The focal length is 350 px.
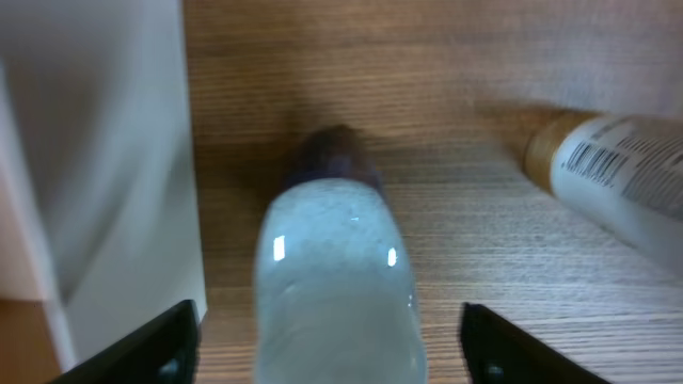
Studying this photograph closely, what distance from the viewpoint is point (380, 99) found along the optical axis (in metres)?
0.179

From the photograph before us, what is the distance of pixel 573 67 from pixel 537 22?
0.030 meters

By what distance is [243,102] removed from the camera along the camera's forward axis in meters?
0.179

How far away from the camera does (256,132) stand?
0.184 m

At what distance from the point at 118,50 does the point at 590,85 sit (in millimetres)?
240

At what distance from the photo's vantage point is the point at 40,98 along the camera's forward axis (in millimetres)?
177

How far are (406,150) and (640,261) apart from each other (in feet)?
0.541

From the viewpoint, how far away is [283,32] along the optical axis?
16.8 centimetres

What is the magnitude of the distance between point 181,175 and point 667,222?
20.7 cm

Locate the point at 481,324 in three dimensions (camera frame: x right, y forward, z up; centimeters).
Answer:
(3.5, 8.3, -3.2)

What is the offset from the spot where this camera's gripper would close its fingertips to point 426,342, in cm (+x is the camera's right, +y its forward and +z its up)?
(5.9, 13.5, -6.7)

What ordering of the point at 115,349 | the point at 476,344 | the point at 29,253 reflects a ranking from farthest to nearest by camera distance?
the point at 29,253, the point at 476,344, the point at 115,349

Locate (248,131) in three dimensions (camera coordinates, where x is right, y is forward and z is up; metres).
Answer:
(-0.048, 0.184, 0.031)

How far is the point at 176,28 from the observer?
167 millimetres

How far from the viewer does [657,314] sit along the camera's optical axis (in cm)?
22.3

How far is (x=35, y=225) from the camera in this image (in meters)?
0.200

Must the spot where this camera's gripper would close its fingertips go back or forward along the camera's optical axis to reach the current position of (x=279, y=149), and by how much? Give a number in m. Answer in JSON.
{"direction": "forward", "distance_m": 0.093}

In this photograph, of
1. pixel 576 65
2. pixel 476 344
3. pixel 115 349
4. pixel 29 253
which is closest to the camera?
pixel 115 349

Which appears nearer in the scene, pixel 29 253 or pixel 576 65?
pixel 576 65

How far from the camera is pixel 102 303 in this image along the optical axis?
21.7 cm

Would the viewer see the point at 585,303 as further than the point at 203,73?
Yes

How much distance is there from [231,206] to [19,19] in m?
0.133

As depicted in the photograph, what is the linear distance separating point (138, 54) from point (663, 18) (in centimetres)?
25.8

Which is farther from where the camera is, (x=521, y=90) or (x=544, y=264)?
(x=544, y=264)

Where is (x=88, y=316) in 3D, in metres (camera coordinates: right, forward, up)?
(-0.161, 0.220, -0.081)

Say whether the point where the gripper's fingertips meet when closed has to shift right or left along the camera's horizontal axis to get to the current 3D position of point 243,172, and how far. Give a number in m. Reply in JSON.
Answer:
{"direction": "left", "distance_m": 0.052}

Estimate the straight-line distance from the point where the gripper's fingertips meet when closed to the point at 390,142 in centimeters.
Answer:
11.4
